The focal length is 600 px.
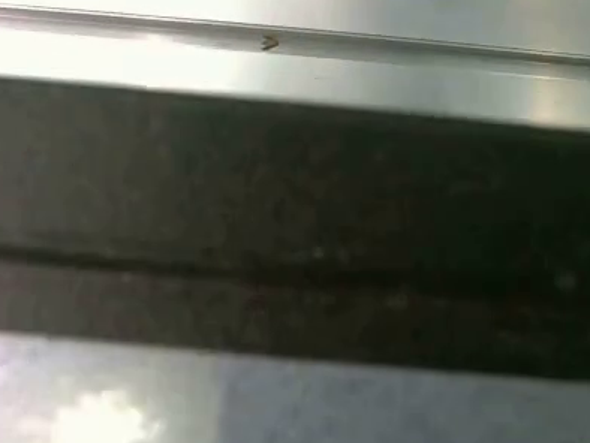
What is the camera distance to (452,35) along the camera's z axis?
0.21 meters

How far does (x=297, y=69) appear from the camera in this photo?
8.39 inches

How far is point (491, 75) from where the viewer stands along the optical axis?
0.21 meters

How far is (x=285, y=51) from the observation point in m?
0.21

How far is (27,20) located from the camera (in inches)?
8.44

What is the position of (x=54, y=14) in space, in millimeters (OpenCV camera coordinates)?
(-86, -74, 214)

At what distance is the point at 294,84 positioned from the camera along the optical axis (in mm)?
212

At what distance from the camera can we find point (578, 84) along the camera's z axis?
0.21 metres

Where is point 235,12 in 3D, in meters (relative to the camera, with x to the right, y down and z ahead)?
(-0.021, -0.075, 0.214)

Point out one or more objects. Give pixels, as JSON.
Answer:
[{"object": "case wall", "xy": [315, 238]}]

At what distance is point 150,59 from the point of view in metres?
0.21
